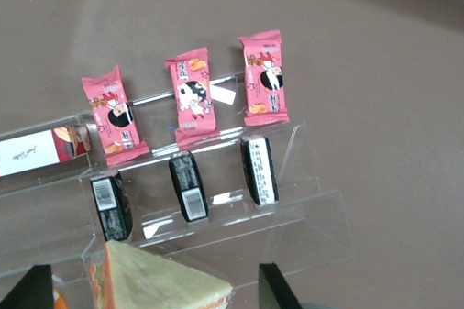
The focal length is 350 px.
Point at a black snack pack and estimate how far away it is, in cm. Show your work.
Pixel: (186, 177)
Edge pixels: (179, 152), (198, 219)
Size in the image = sqrt((198 - 179)^2 + (219 - 152)^2) = 70 px
Physical size ≈ 7.7 cm
Depth = focal length * physical size / size in the image = 350 * 7.7 / 70 = 38.5 cm
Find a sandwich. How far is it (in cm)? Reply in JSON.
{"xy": [155, 301], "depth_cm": 31.0}
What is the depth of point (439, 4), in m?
0.527
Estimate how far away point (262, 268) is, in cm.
13.2
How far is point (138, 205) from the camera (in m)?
0.529
